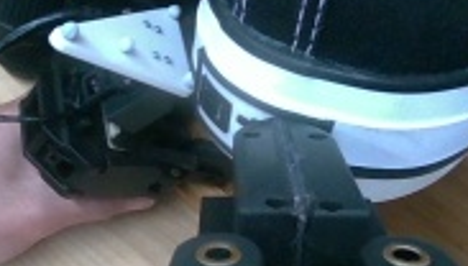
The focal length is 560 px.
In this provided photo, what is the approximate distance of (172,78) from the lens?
24.7cm

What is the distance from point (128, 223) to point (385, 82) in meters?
0.246

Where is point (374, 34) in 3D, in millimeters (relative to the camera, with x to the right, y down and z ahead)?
(34, -23, 134)

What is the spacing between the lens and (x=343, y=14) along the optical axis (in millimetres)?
133

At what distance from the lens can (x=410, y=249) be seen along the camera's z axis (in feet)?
0.242

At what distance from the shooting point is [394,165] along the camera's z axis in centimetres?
14.3

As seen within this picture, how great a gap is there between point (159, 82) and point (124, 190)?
7.6 centimetres

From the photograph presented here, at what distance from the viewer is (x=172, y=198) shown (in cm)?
36.5

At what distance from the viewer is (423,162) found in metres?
0.145

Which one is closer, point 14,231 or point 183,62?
point 183,62

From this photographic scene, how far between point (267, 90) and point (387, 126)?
3.2cm

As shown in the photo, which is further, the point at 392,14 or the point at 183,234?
the point at 183,234

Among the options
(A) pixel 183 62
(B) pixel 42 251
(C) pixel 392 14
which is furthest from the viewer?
(B) pixel 42 251

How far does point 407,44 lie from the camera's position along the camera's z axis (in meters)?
0.133

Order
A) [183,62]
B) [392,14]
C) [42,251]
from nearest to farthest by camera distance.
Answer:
1. [392,14]
2. [183,62]
3. [42,251]

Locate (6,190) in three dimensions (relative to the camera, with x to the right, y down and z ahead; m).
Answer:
(-0.117, 0.030, 0.282)

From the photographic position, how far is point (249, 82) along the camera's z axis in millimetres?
149

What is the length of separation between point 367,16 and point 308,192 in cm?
6.3

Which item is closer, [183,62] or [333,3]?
[333,3]

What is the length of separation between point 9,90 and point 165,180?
0.186m

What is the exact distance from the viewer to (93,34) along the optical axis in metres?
0.223

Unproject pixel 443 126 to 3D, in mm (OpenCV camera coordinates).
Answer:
(54, -2, 144)
